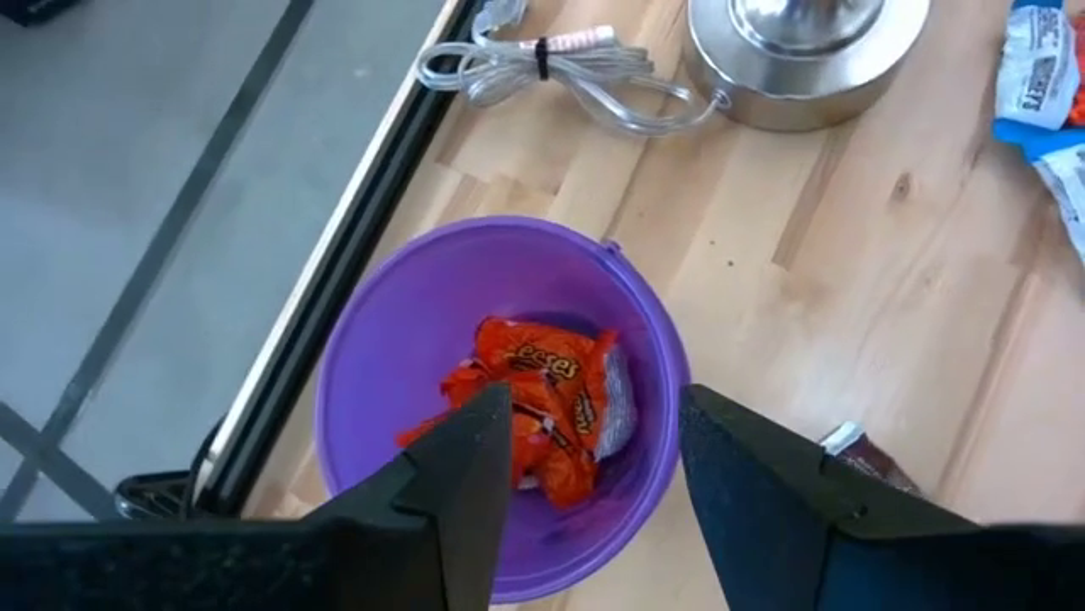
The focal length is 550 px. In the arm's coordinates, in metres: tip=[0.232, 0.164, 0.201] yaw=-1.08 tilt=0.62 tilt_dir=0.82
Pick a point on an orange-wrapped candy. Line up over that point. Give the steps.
Orange-wrapped candy: at (543, 397)
Where the gripper would land: (648, 426)
Gap right in the image ≈ -0.054 m
Gap up in the image ≈ 0.015 m
Image right, in the arm's axes = (cos(yaw), sin(yaw)) = (cos(-1.08), sin(-1.08)) = (0.471, -0.882)
Image up, in the arm's axes = (-sin(yaw), cos(yaw)) = (0.882, 0.471)
Move = gap right · image right + gap up · image up = -0.054 · (0.471, -0.882) + 0.015 · (0.882, 0.471) = (-0.012, 0.055) m
Goal = tip + move = (0.232, 0.164) + (-0.012, 0.055) = (0.220, 0.219) m
Length of the move = √((-0.012)² + 0.055²) = 0.056 m
Lined up before moving (within 0.02 m)? 0.056 ≥ 0.02, so no
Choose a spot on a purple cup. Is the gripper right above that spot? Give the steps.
Purple cup: at (365, 357)
Where the gripper would land: (648, 426)
Gap right in the image ≈ -0.120 m
Gap up in the image ≈ 0.029 m
Image right, in the arm's axes = (cos(yaw), sin(yaw)) = (cos(-1.08), sin(-1.08)) = (0.471, -0.882)
Image up, in the arm's axes = (-sin(yaw), cos(yaw)) = (0.882, 0.471)
Move = gap right · image right + gap up · image up = -0.120 · (0.471, -0.882) + 0.029 · (0.882, 0.471) = (-0.031, 0.119) m
Goal = tip + move = (0.232, 0.164) + (-0.031, 0.119) = (0.201, 0.283) m
Length of the move = √((-0.031)² + 0.119²) = 0.123 m
Lined up (within 0.02 m)? 0.123 ≥ 0.02, so no
